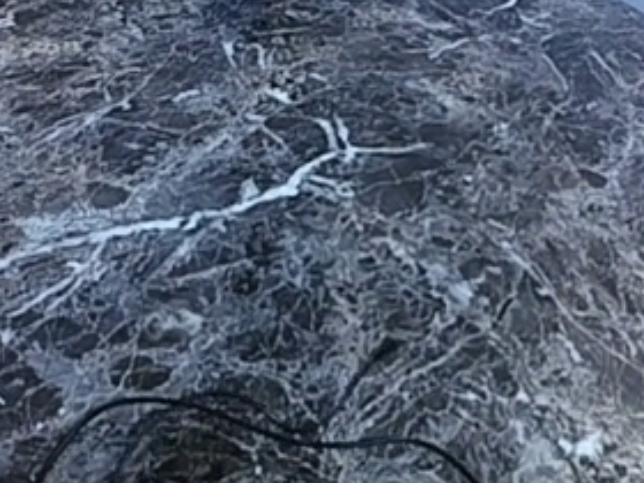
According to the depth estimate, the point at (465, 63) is 45.4 centimetres from the camera.
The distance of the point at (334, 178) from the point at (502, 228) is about 7.9 centimetres.
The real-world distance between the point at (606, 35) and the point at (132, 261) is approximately 42.0 centimetres.
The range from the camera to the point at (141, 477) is 22.3 centimetres.
